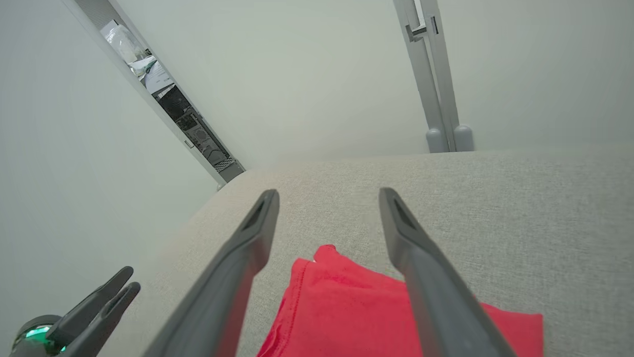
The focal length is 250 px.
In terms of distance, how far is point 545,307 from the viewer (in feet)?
0.601

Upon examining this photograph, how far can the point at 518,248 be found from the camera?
0.224 metres

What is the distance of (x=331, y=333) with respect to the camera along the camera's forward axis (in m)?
0.211

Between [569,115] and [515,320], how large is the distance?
550 mm

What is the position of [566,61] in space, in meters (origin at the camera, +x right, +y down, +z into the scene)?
(0.466, -0.218, 0.446)

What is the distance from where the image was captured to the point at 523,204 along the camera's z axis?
0.843 feet

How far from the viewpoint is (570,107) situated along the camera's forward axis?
488 millimetres

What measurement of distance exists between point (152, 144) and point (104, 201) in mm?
242

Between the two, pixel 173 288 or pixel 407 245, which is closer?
pixel 407 245

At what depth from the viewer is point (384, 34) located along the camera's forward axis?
0.585m

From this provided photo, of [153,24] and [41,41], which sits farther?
[153,24]

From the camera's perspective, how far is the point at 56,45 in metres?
0.679

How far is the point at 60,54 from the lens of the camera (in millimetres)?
688

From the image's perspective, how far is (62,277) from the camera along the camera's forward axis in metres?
0.712

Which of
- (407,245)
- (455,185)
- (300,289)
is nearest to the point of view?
(407,245)

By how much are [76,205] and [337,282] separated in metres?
0.899

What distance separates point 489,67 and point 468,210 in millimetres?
410

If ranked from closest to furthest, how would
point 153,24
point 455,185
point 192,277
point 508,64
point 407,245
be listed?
point 407,245 < point 455,185 < point 192,277 < point 508,64 < point 153,24

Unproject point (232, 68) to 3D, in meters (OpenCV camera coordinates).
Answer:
(-0.303, -0.397, 0.905)

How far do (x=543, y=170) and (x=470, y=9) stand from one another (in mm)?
369

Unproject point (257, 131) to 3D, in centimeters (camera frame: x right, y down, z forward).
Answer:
(-25.4, -20.2, 109.0)

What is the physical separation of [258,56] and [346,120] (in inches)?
13.79

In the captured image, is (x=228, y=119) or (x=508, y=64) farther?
(x=228, y=119)
